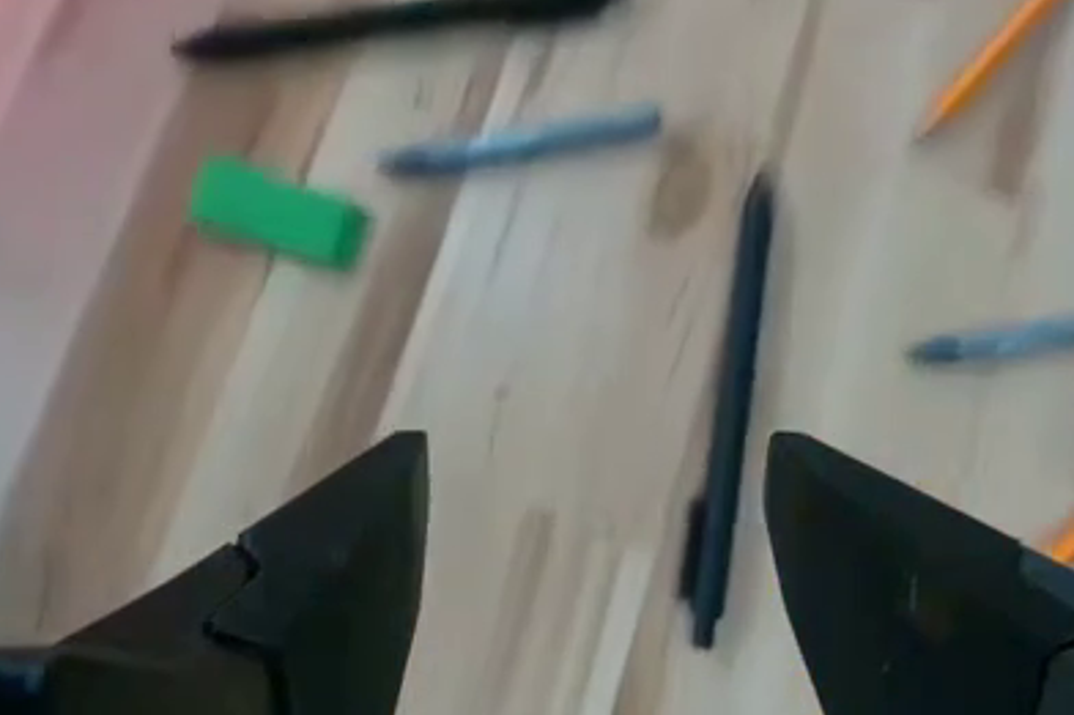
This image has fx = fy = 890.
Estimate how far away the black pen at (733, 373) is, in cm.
27.0
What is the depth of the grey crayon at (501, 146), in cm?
27.9
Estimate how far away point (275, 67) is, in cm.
27.0
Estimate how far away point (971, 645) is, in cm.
6.7
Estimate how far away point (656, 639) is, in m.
0.255
